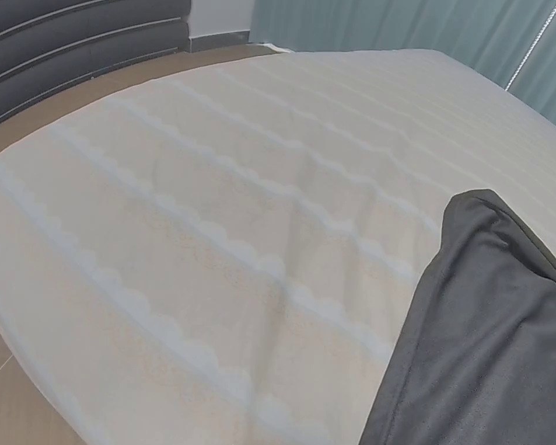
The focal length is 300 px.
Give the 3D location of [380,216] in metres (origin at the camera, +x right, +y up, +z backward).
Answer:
(0.094, 0.008, -0.278)

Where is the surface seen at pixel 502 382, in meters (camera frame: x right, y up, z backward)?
(0.159, -0.112, -0.157)

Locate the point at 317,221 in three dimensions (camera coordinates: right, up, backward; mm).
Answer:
(33, 1, -262)

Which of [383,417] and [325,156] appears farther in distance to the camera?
[325,156]

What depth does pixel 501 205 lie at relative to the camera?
27.8 centimetres

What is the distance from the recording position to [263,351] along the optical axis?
0.18 metres

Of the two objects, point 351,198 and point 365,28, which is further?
point 365,28

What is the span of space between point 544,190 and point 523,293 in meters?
0.32

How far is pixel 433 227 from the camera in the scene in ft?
0.91

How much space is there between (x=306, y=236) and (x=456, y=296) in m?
0.14

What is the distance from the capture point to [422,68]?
0.78 meters

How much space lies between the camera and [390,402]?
152 millimetres

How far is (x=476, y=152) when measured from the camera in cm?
43.5

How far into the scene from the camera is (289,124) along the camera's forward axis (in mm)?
383

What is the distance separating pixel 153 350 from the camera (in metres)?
0.17

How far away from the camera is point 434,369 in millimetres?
168

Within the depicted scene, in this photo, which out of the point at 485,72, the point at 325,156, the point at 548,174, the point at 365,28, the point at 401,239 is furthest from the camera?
the point at 365,28

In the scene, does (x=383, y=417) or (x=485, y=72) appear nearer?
(x=383, y=417)

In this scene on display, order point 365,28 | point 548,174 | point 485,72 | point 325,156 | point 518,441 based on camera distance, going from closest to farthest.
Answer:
point 518,441 < point 325,156 < point 548,174 < point 485,72 < point 365,28

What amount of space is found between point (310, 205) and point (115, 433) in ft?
0.73

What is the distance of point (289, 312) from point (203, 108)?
0.29 metres

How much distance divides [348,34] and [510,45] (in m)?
0.90

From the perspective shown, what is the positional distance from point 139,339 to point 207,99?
0.32 meters
